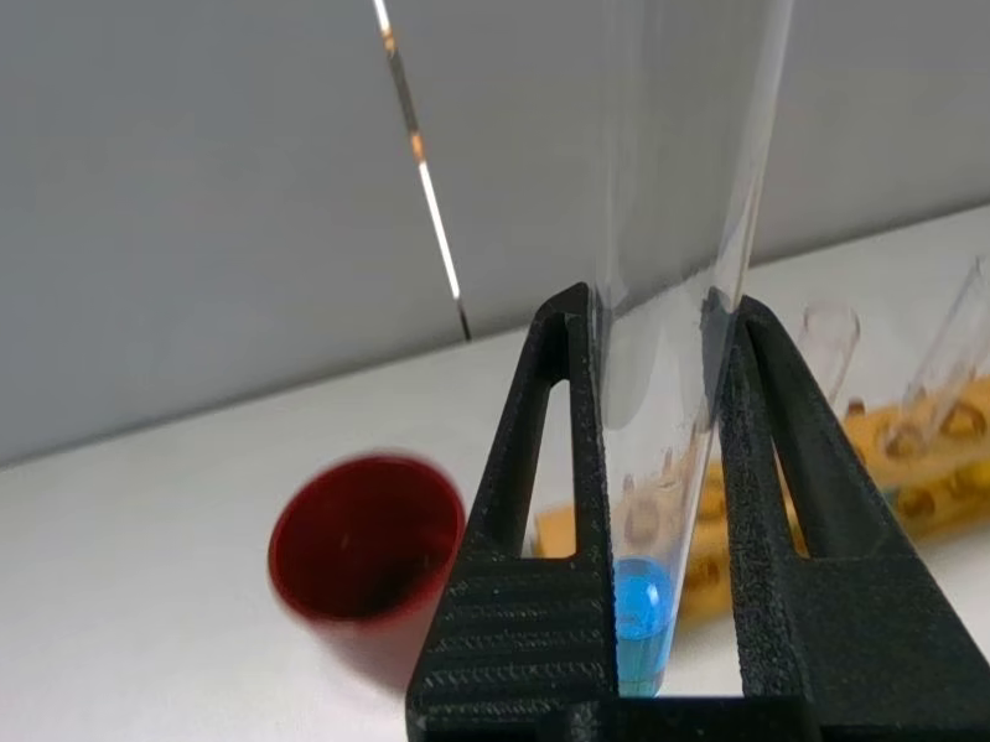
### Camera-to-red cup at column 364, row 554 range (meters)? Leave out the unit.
0.389

